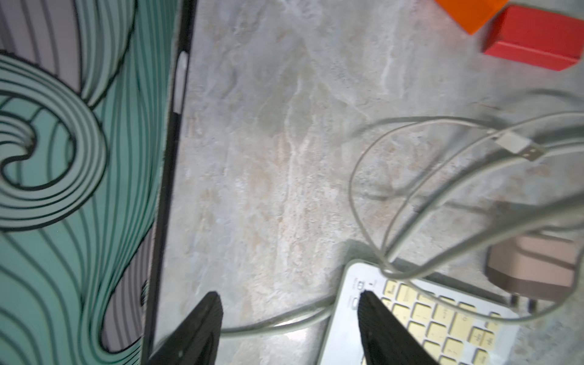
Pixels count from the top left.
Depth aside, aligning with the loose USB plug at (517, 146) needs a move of 20.1 cm to the right and 3.6 cm up.
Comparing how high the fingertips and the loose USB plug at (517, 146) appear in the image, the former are lower.
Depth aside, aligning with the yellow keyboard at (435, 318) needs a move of 13.9 cm to the right and 10.3 cm down.
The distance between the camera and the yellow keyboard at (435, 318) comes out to 19.3 cm.
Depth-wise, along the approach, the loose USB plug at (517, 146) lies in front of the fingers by 11.2 cm.
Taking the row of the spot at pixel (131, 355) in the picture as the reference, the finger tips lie above it.
